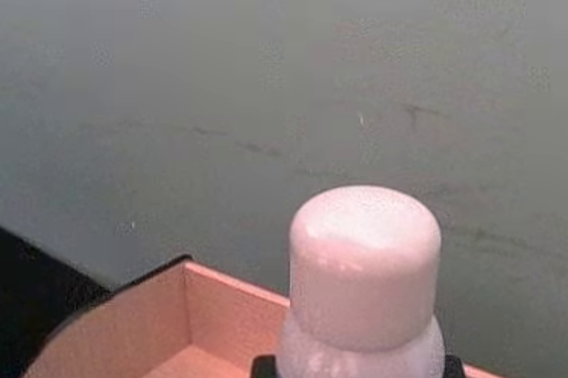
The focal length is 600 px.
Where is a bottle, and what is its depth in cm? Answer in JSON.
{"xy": [360, 346], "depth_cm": 12.6}
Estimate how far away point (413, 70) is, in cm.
30.4
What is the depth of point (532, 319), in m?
0.305
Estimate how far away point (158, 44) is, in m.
0.423
